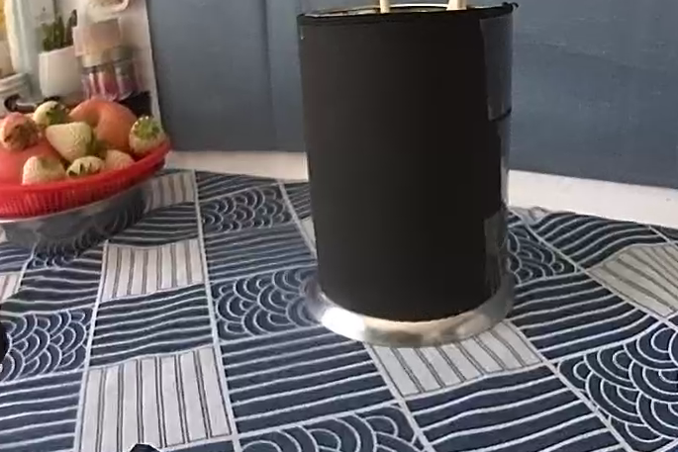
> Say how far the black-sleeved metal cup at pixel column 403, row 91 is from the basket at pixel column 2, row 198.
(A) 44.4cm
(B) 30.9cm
B
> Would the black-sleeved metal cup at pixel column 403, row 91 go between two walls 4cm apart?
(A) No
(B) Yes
A
